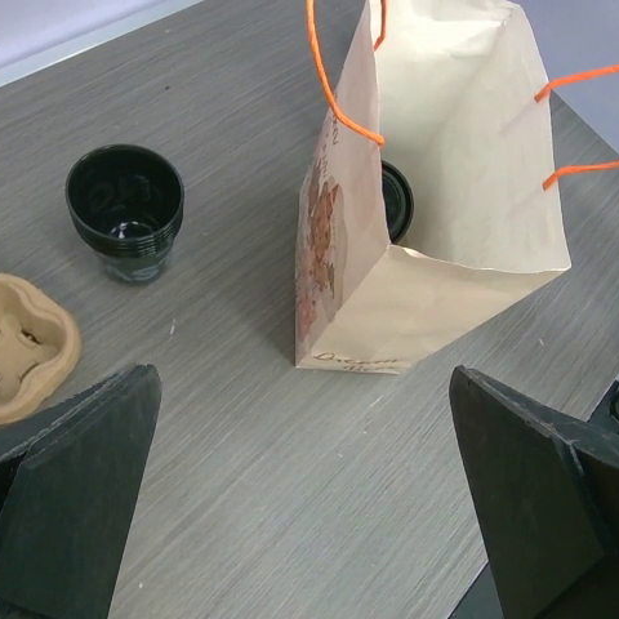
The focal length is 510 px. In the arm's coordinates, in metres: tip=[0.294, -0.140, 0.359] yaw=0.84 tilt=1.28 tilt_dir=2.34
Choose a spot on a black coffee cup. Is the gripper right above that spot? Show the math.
Black coffee cup: at (397, 196)
Going straight down, the gripper lands at: (222, 474)
Gap right in the picture ≈ 0.132 m
Gap up in the picture ≈ 0.233 m
Picture right, in the arm's axes = (cos(yaw), sin(yaw)) = (cos(0.84), sin(0.84)) = (0.667, 0.745)
Picture up, in the arm's axes = (-sin(yaw), cos(yaw)) = (-0.745, 0.667)
Move = gap right × picture right + gap up × picture up = 0.132 × (0.667, 0.745) + 0.233 × (-0.745, 0.667) = (-0.086, 0.254) m
Target = tip + move = (0.294, -0.140) + (-0.086, 0.254) = (0.208, 0.114) m
Distance to move = √((-0.086)² + 0.254²) = 0.268 m
Lined up (within 0.02 m)? 0.268 ≥ 0.02, so no
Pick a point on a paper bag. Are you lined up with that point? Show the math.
Paper bag: at (449, 84)
Going straight down, the gripper lands at: (222, 474)
Gap right in the picture ≈ 0.155 m
Gap up in the picture ≈ 0.302 m
Picture right, in the arm's axes = (cos(yaw), sin(yaw)) = (cos(0.84), sin(0.84)) = (0.667, 0.745)
Picture up, in the arm's axes = (-sin(yaw), cos(yaw)) = (-0.745, 0.667)
Move = gap right × picture right + gap up × picture up = 0.155 × (0.667, 0.745) + 0.302 × (-0.745, 0.667) = (-0.122, 0.317) m
Target = tip + move = (0.294, -0.140) + (-0.122, 0.317) = (0.172, 0.177) m
Distance to move = √((-0.122)² + 0.317²) = 0.340 m
Lined up (within 0.02 m)? 0.340 ≥ 0.02, so no
